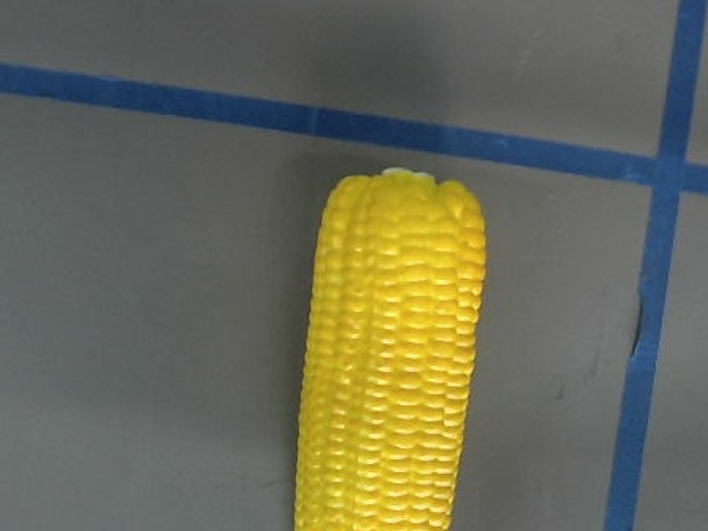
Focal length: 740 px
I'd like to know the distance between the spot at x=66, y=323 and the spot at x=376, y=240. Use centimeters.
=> About 11.3 centimeters
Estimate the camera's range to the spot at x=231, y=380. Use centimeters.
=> About 24.6 centimeters
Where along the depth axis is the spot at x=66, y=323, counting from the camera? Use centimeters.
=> About 24.5 centimeters
